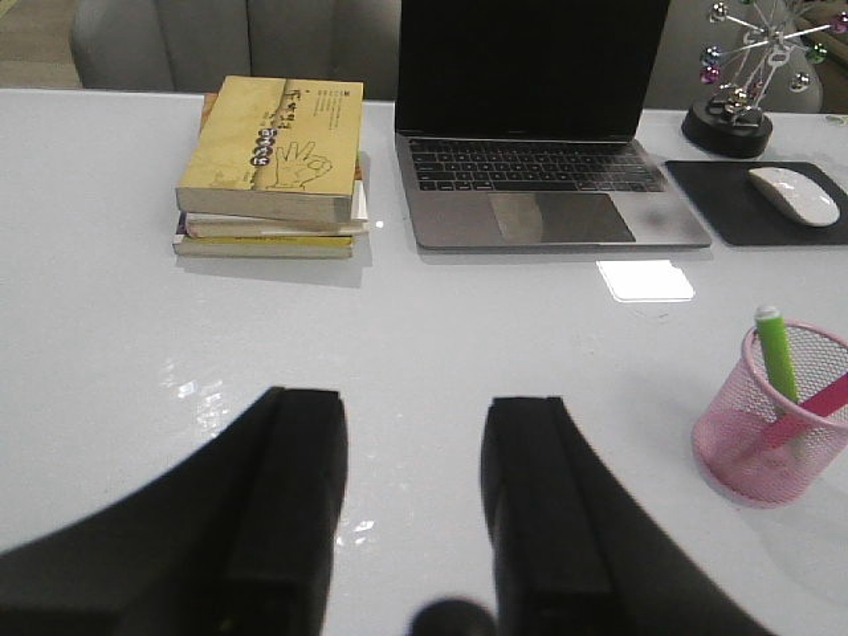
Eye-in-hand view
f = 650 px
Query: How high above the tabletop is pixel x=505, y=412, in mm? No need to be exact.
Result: about 295 millimeters
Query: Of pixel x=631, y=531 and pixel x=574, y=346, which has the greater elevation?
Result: pixel x=631, y=531
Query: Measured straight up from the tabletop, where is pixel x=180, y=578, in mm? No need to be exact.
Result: about 313 millimeters
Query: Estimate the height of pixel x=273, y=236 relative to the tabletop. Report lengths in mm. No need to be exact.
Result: about 17 millimeters
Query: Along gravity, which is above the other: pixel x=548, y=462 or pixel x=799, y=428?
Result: pixel x=548, y=462
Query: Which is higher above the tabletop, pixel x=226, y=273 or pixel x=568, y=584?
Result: pixel x=568, y=584
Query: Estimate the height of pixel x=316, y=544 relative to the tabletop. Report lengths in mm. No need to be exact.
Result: about 304 millimeters
